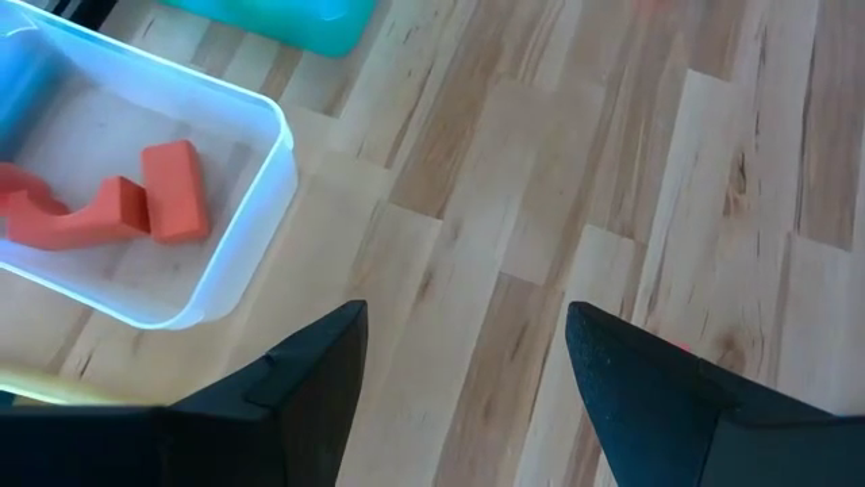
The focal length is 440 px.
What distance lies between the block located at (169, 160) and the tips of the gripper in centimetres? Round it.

24

